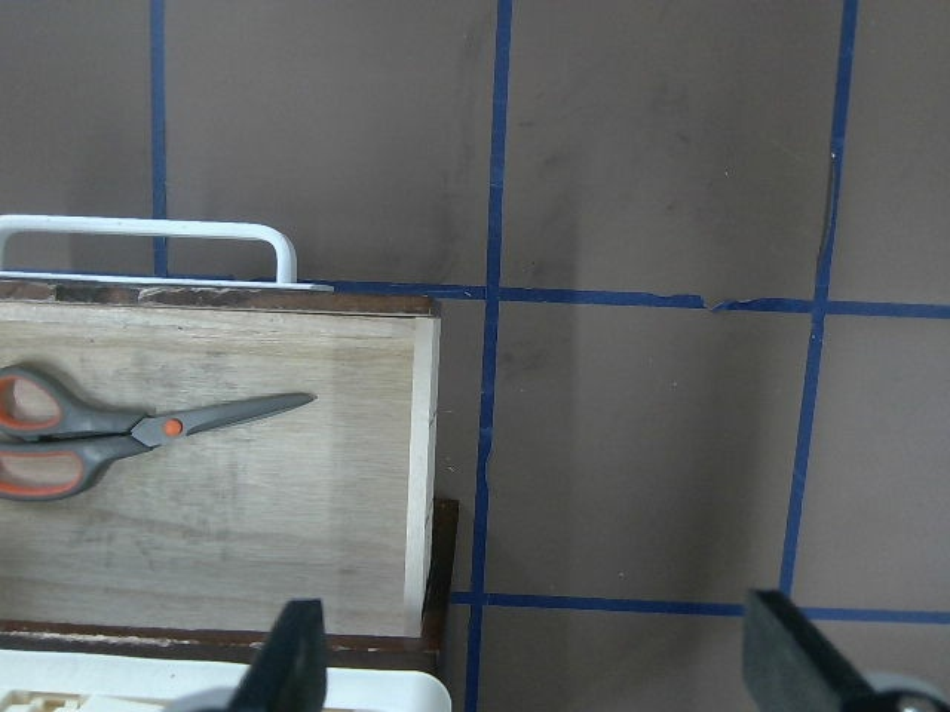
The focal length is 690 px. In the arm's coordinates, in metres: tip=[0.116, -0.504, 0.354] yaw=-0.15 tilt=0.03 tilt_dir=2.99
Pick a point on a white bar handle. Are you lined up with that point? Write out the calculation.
White bar handle: at (11, 223)
Spot straight below the gripper: (509, 390)
Gap right in the picture ≈ -0.260 m
Gap up in the picture ≈ 0.113 m
Picture right, in the arm's axes = (cos(yaw), sin(yaw)) = (cos(-0.15), sin(-0.15)) = (0.989, -0.149)
Picture up, in the arm's axes = (-sin(yaw), cos(yaw)) = (0.149, 0.989)
Move = gap right * picture right + gap up * picture up = -0.260 * (0.989, -0.149) + 0.113 * (0.149, 0.989) = (-0.240, 0.150) m
Goal = tip + move = (0.116, -0.504) + (-0.240, 0.150) = (-0.124, -0.354) m
Length of the move = sqrt((-0.240)^2 + 0.150^2) = 0.283 m
Lined up (within 0.02 m)? 0.283 >= 0.02, so no
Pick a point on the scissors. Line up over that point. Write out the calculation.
Scissors: at (74, 438)
Spot straight below the gripper: (509, 390)
Gap right in the picture ≈ -0.245 m
Gap up in the picture ≈ -0.005 m
Picture right, in the arm's axes = (cos(yaw), sin(yaw)) = (cos(-0.15), sin(-0.15)) = (0.989, -0.149)
Picture up, in the arm's axes = (-sin(yaw), cos(yaw)) = (0.149, 0.989)
Move = gap right * picture right + gap up * picture up = -0.245 * (0.989, -0.149) + (-0.005) * (0.149, 0.989) = (-0.243, 0.032) m
Goal = tip + move = (0.116, -0.504) + (-0.243, 0.032) = (-0.127, -0.472) m
Length of the move = sqrt((-0.243)^2 + 0.032^2) = 0.245 m
Lined up before the move (within 0.02 m)? 0.245 >= 0.02, so no
